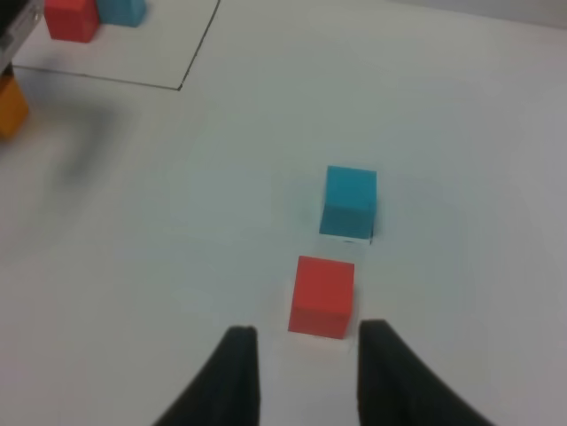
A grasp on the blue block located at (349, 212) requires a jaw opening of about 1.5 in.
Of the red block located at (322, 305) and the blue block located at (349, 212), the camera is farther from the blue block.
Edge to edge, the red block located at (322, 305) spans 1.5 in.
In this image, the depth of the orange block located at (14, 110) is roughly 18.4 in.
